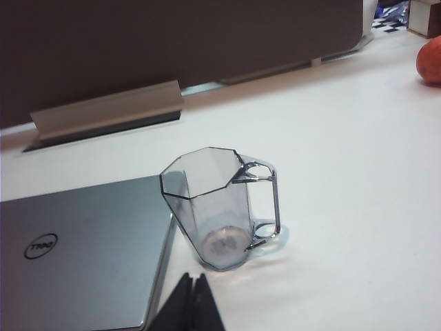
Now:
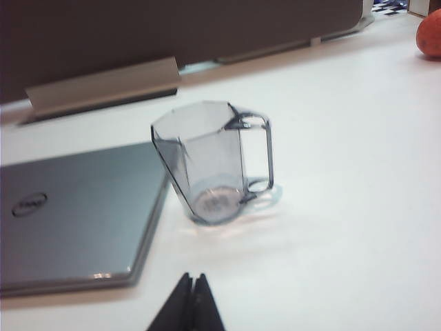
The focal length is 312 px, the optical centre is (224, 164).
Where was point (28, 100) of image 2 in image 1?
[33, 123]
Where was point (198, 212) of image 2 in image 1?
[206, 256]
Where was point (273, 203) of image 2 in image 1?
[280, 246]
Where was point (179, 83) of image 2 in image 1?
[182, 105]
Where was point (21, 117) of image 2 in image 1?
[25, 141]
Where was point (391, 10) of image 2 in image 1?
[391, 27]
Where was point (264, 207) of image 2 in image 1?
[271, 251]
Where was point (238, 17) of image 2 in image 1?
[239, 41]
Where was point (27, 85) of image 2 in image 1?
[31, 110]
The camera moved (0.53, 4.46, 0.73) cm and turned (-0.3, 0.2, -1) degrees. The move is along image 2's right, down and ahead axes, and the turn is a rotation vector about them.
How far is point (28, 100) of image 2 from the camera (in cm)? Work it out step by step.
Same point in image 1: (33, 123)
Lens distortion: small
With the camera's turn undone = (33, 123) rotated by (0.3, -0.2, 1) degrees = (32, 118)
Parallax in y = 118 - 100 = 18 px
Pixels from centre = 118 - 164 = -46 px
Depth = (focal length · move down - pixels from centre · move ahead) / parallax = (312 · 4.46 - (-46) · 0.73) / 18 = (1391.52 - (-33.58)) / 18 = 1425.1 / 18 = 79.2 cm
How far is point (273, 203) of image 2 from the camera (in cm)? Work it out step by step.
Same point in image 1: (280, 246)
Lens distortion: small
With the camera's turn undone = (280, 246) rotated by (0.3, -0.2, 1) degrees = (277, 245)
Parallax in y = 245 - 203 = 42 px
Pixels from centre = 245 - 164 = 81 px
Depth = (focal length · move down - pixels from centre · move ahead) / parallax = (312 · 4.46 - 81 · 0.73) / 42 = (1391.52 - 59.13) / 42 = 1332.39 / 42 = 31.7 cm
